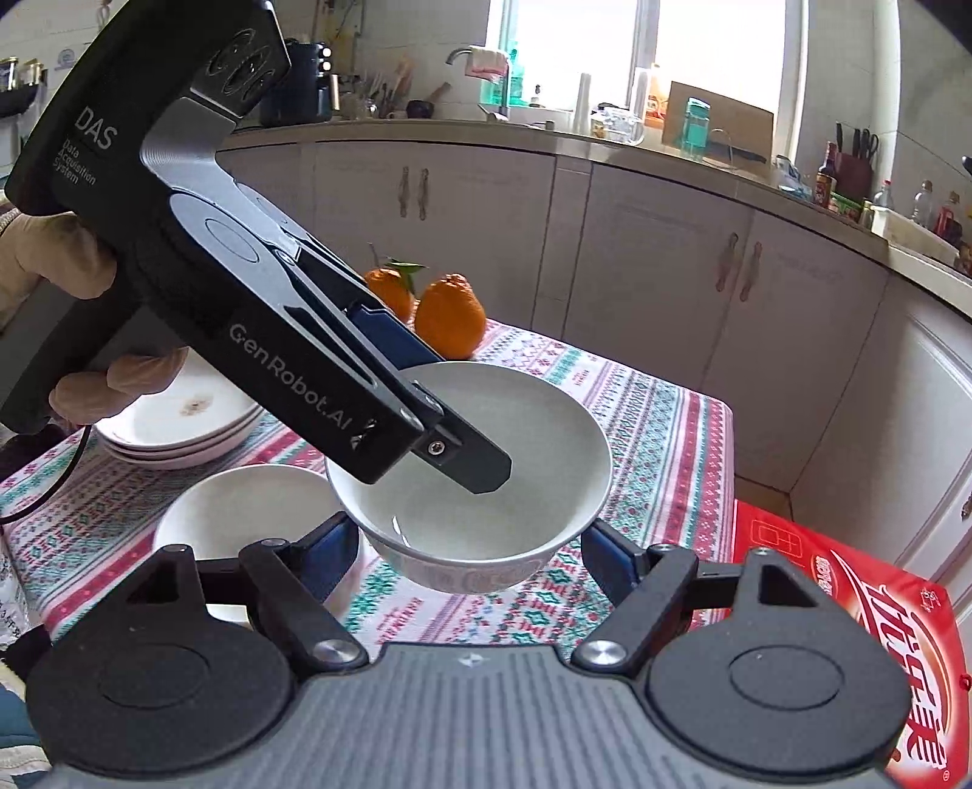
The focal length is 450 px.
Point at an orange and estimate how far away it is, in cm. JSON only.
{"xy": [450, 318], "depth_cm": 47.0}
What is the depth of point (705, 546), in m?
0.310
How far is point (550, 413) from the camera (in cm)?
18.7
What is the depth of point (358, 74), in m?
1.394
